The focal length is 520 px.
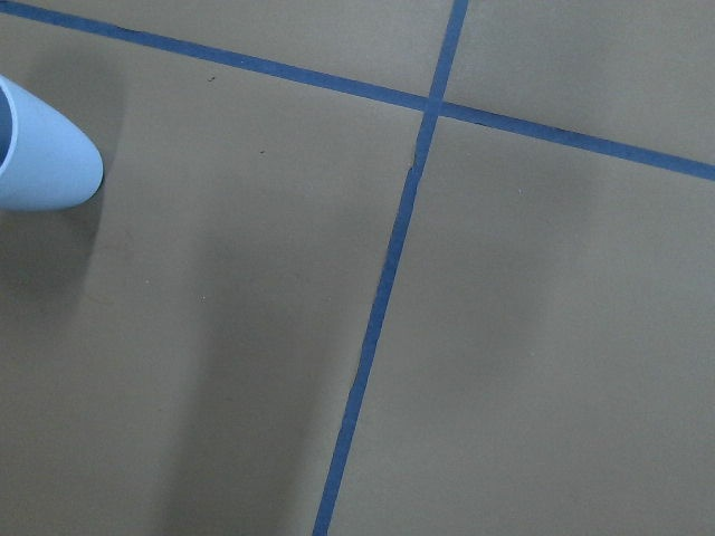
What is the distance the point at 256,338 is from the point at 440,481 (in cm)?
16.1

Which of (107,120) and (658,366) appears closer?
(658,366)

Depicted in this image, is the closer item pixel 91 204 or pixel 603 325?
pixel 603 325

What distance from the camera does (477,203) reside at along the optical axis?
1.173 ft

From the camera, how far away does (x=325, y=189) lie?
365 millimetres

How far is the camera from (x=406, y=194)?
1.185 ft

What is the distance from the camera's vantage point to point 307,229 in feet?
1.197

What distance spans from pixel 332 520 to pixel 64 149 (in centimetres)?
30.1

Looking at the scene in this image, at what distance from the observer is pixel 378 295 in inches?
14.20

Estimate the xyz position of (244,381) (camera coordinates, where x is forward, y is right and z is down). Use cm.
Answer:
(36.5, -8.1, 8.1)

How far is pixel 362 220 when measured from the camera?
1.190ft

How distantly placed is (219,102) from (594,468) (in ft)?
1.195

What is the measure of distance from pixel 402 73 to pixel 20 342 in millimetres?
338

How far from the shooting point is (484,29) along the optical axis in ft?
1.183

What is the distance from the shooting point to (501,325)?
1.164 feet

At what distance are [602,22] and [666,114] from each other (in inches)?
3.02

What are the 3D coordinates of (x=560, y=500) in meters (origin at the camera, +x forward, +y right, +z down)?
(0.349, 0.136, 0.159)

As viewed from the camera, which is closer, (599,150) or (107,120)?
(599,150)

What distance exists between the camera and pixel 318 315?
0.363 metres

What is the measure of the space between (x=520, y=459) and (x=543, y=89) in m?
0.254

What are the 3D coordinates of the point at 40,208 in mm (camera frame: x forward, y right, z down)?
(334, -206, -38)
